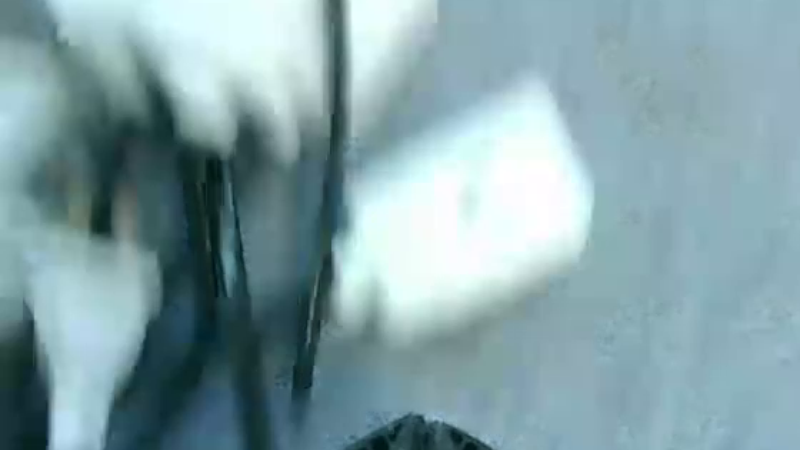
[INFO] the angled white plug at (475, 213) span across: 62 millimeters
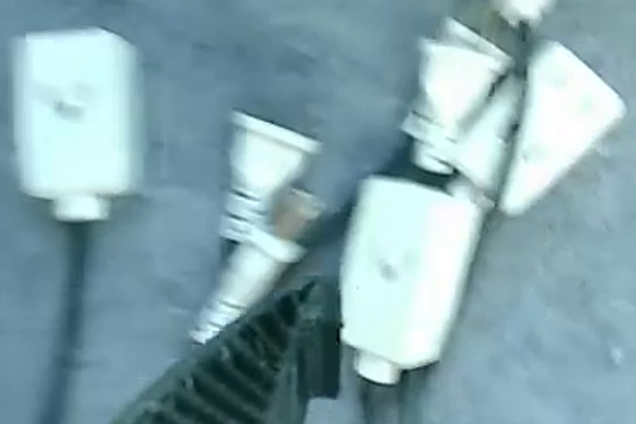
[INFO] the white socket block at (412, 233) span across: 35 millimeters
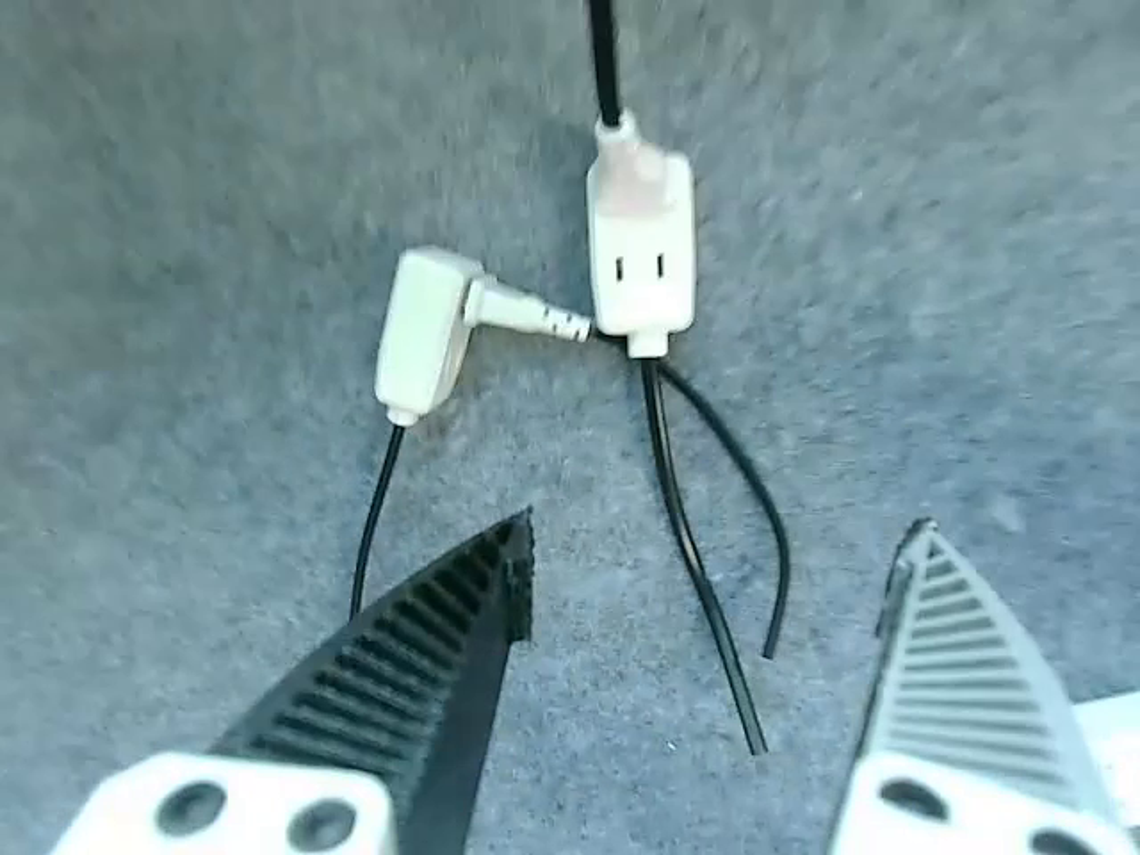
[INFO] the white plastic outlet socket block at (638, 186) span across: 30 millimeters
